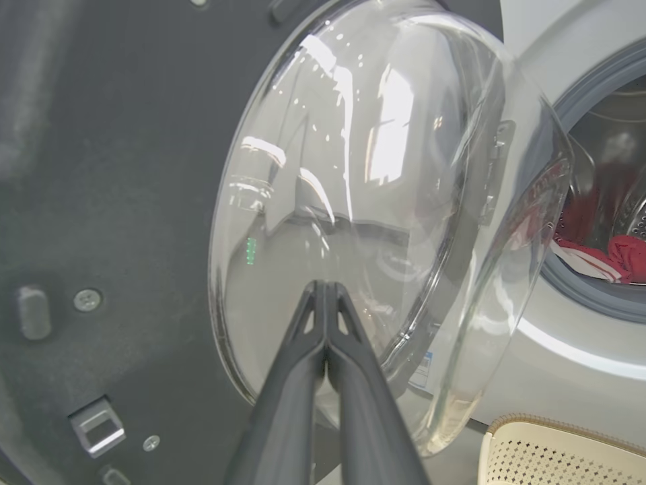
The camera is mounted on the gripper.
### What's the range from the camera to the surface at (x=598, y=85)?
329 mm.

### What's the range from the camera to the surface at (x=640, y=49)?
305 mm.

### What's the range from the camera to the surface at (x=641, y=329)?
379 mm.

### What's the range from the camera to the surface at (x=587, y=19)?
316 mm.

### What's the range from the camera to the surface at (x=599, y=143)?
611 mm.

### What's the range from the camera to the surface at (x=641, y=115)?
551 mm.

